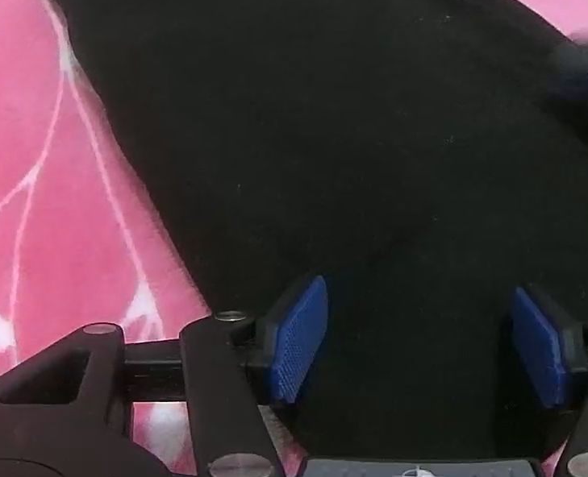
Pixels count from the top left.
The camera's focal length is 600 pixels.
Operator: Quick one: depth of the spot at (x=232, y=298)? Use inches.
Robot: 6.7 inches
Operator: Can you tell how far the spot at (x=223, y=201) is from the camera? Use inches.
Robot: 7.4 inches
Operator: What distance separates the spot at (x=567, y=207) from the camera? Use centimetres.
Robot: 20.7 centimetres
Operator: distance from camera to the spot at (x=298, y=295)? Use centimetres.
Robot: 13.6 centimetres
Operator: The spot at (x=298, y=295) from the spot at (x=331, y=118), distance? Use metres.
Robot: 0.100 metres
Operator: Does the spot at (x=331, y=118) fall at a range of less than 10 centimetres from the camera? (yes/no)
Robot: No
